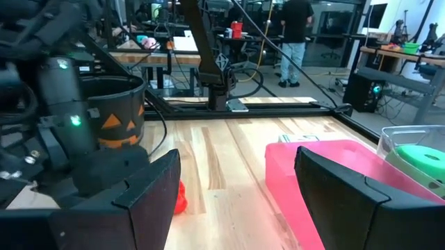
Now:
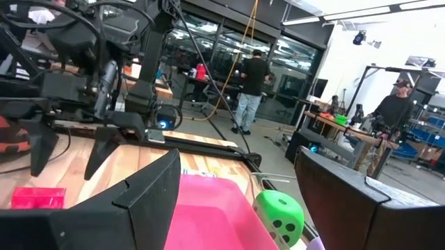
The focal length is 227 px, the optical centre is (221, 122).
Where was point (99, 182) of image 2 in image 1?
[209, 164]
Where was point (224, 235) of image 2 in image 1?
hidden
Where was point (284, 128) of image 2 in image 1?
[335, 71]
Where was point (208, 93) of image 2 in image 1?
[247, 51]
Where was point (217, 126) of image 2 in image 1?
[263, 84]
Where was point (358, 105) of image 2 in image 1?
[431, 26]
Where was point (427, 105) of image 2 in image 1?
out of view
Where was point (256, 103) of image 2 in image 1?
[301, 50]
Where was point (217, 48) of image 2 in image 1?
[246, 1]
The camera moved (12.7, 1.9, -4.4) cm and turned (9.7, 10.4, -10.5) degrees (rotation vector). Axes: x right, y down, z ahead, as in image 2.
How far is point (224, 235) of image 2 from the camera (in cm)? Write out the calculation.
Match in image 1: hidden, so can't triangulate
Depth by eye ≈ 41.3 cm
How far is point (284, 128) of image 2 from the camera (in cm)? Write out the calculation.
Match in image 1: (335, 71)
Lens distortion: small
With the camera's turn undone = (335, 71) rotated by (-9.7, -10.4, 10.5) degrees = (289, 128)
Parallax in x = 289 - 284 = 5 px, too small to triangulate
Depth by eye ≈ 558.4 cm
